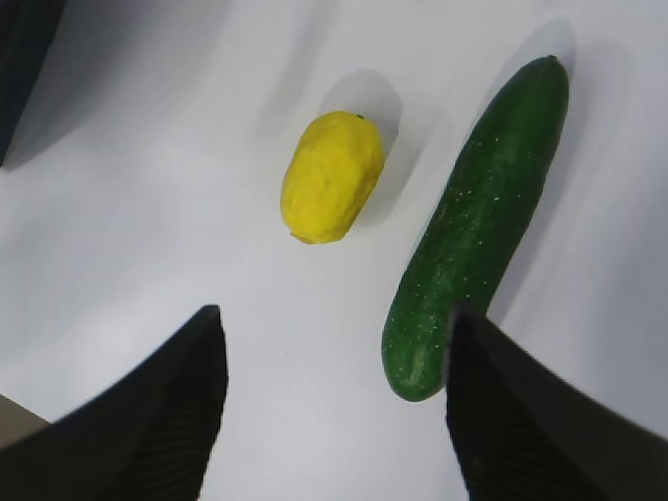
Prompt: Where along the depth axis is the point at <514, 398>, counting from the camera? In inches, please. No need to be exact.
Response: 3 inches

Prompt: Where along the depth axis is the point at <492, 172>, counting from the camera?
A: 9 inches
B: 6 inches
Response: A

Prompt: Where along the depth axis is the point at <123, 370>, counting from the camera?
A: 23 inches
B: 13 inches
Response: B

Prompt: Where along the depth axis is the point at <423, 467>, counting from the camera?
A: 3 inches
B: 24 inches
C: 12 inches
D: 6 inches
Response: C

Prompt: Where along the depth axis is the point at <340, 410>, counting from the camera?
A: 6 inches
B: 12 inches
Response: B

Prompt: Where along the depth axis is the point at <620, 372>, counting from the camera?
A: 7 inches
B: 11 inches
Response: B

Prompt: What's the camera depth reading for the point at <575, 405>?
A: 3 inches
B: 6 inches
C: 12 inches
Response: A

